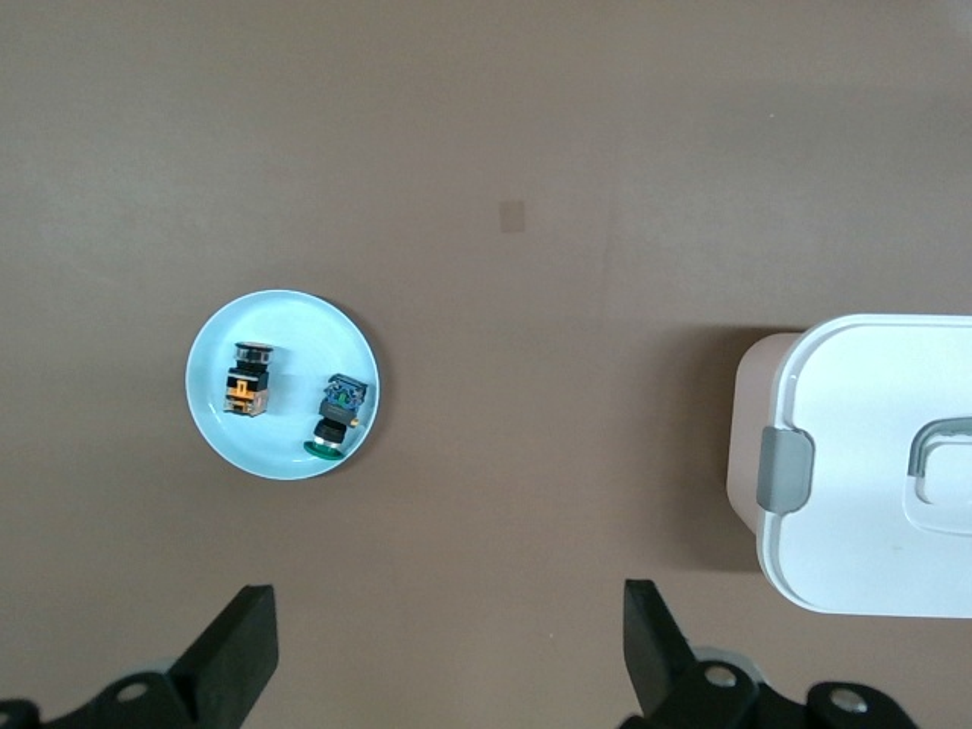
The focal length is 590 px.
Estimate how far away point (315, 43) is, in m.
0.540
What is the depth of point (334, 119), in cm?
54.9
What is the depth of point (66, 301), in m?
0.567
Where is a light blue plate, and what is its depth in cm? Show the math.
Position in the image: (315, 340)
Opposite edges: (186, 385), (378, 385)
Span in pixels = 378 − 186 = 192 px
Physical span ≈ 18.4 cm
Distance = focal length × physical span / span in pixels = 590 × 18.4 / 192 = 56.5 cm
